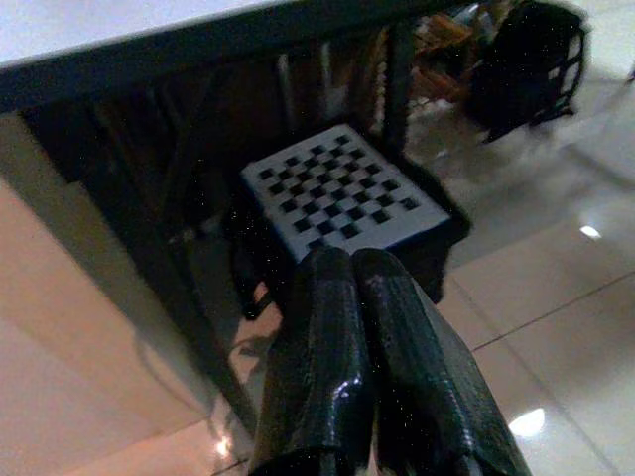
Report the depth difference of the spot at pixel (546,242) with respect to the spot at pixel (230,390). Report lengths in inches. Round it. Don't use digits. Nineteen inches
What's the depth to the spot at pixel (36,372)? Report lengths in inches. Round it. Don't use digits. Twenty-one inches
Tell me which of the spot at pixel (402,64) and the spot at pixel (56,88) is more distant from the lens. The spot at pixel (402,64)
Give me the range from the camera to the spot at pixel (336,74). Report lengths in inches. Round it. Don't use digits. Forty-four inches
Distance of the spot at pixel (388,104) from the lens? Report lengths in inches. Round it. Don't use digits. Forty-four inches
